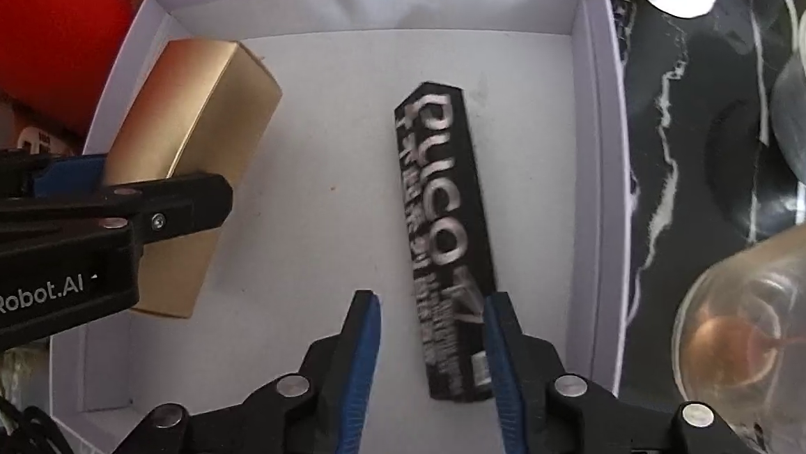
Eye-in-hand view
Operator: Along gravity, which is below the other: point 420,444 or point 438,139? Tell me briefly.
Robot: Of point 420,444 and point 438,139, point 420,444 is lower.
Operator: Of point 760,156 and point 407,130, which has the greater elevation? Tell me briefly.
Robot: Of point 760,156 and point 407,130, point 407,130 is higher.
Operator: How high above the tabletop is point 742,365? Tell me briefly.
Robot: Point 742,365 is 3.8 cm above the tabletop.
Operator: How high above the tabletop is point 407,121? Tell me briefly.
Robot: Point 407,121 is 2.4 cm above the tabletop.
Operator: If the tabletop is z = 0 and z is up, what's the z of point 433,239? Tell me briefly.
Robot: Measured up from the tabletop, point 433,239 is at 2.3 cm.
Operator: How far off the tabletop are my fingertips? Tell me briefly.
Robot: The fingertips are 4.2 cm off the tabletop.
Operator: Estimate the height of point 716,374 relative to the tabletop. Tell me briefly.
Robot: Measured up from the tabletop, point 716,374 is at 3.2 cm.
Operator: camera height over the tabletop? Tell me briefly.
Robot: The camera is 17.5 cm above the tabletop.
